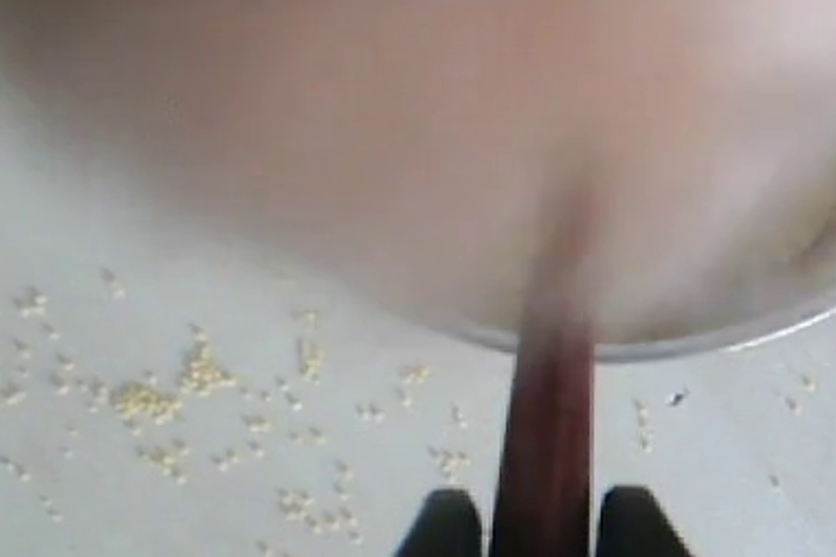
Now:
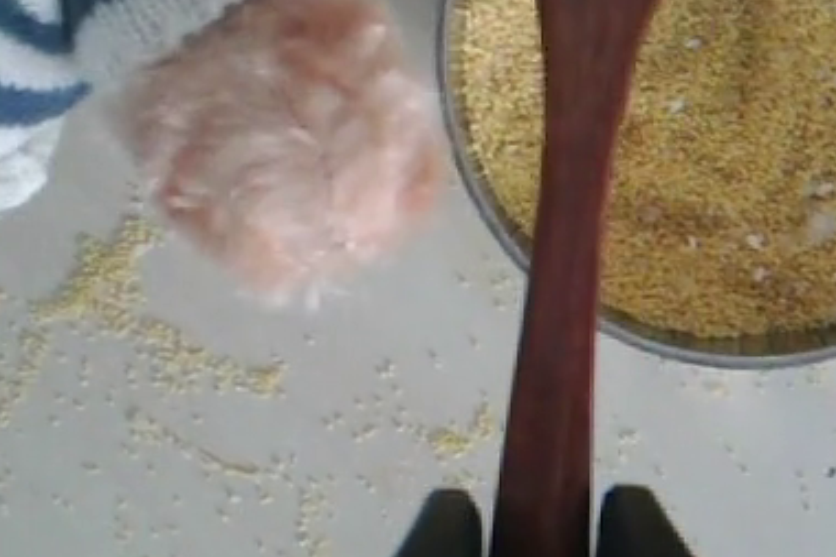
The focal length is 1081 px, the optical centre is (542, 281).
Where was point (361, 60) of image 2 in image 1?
moved
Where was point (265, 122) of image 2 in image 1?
out of view
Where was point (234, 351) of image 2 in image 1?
out of view
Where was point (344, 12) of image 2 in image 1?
moved
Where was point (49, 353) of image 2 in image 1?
out of view
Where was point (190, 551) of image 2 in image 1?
out of view
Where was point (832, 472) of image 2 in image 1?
[678, 398]
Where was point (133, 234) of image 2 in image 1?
out of view
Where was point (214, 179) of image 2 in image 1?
out of view
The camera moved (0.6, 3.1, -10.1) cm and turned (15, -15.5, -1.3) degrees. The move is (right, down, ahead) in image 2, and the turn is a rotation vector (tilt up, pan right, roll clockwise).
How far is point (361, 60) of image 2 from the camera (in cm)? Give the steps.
Same point in image 1: it moved, so can't triangulate
Depth ≈ 16.5 cm
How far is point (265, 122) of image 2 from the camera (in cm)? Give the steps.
Same point in image 1: out of view, so can't triangulate
Depth ≈ 15.9 cm
